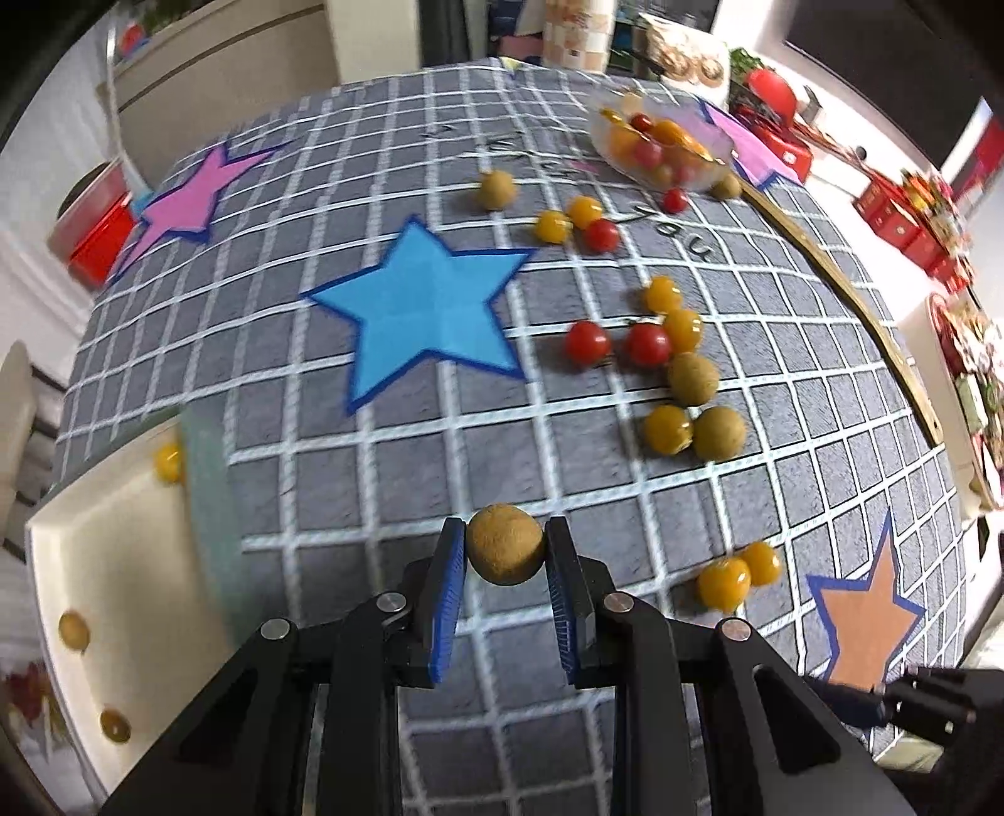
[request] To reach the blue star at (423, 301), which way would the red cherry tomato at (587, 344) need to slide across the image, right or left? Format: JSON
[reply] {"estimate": "left"}
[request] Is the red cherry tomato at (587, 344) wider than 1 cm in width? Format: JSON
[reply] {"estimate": true}
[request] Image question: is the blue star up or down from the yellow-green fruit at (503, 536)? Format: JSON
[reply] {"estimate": "up"}
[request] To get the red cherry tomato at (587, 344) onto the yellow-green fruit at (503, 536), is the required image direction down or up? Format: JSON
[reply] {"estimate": "down"}
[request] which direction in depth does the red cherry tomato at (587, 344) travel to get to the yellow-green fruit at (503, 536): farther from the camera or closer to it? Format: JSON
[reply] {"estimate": "closer"}
